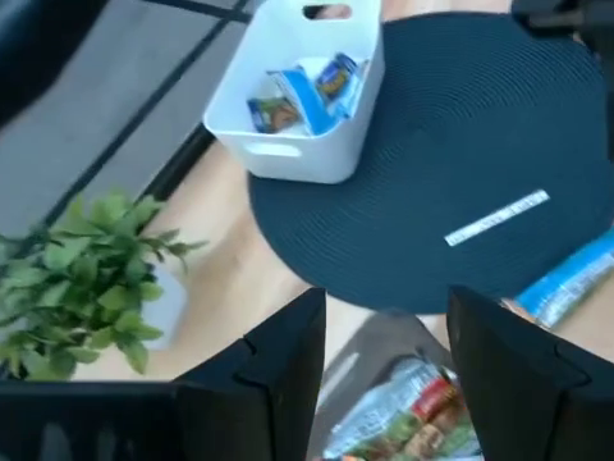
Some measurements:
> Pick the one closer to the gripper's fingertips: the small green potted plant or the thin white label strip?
small green potted plant
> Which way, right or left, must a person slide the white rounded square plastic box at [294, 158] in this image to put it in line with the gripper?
right
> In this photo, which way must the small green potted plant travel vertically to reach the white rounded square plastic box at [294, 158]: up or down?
up
